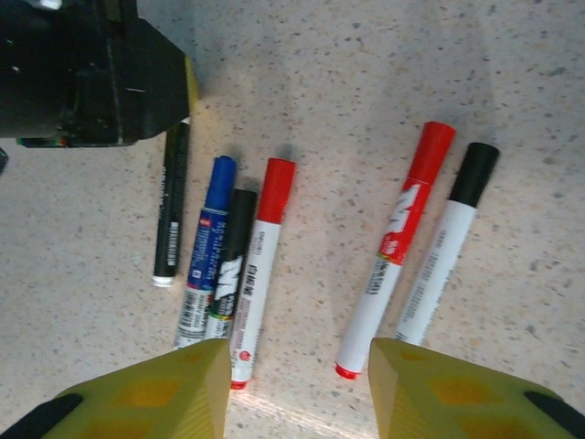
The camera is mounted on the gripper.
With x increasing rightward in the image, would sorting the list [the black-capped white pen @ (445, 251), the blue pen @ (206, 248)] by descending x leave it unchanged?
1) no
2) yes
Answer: 2
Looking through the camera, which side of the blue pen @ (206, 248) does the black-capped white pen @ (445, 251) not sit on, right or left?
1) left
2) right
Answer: 1
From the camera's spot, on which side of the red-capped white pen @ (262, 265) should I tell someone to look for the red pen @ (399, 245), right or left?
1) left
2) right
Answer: 2
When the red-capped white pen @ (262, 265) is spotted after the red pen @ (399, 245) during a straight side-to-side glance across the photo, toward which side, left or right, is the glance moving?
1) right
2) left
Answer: 2
